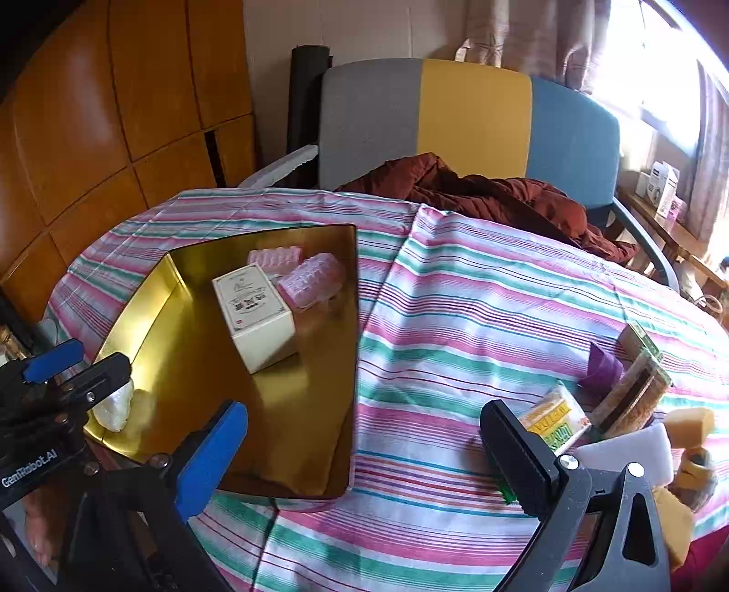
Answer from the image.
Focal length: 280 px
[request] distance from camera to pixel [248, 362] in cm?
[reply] 22.4
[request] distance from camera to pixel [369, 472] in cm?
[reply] 17.8
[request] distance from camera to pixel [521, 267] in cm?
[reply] 33.3
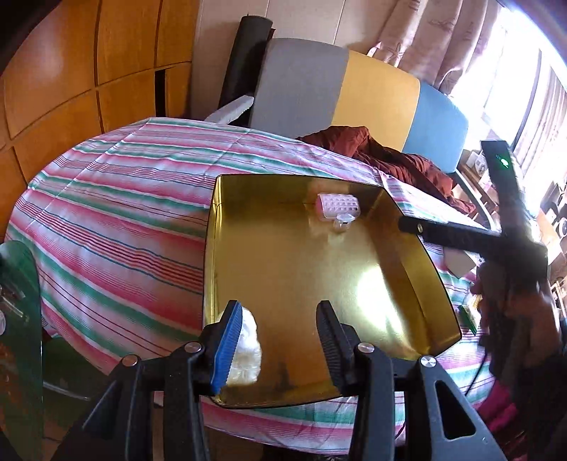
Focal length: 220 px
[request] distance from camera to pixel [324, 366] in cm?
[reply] 19.6
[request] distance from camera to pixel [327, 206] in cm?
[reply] 31.0
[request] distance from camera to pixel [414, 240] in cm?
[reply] 26.9
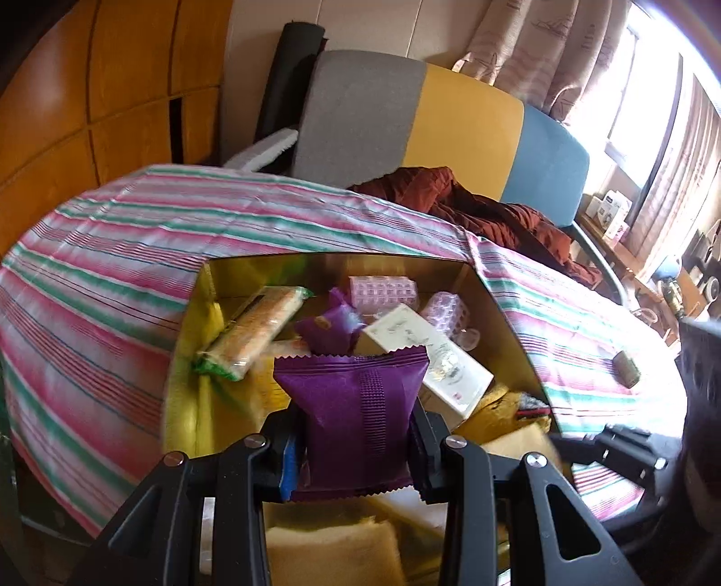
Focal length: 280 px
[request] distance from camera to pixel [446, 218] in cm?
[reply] 52.8
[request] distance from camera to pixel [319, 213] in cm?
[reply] 39.2
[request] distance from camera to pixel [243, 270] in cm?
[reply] 24.0
